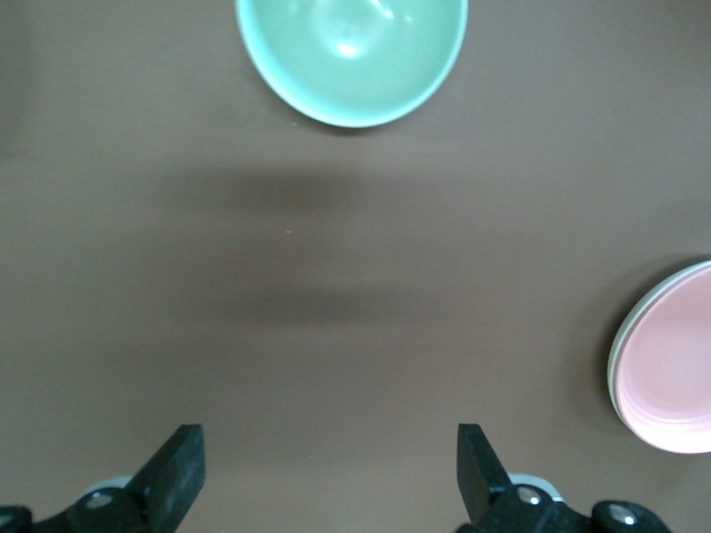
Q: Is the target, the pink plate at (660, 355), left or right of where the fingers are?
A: Right
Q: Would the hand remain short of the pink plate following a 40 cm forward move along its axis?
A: No
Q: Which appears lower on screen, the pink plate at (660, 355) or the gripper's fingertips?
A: The gripper's fingertips
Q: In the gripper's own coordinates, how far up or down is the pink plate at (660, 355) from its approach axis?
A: 4.0 cm down
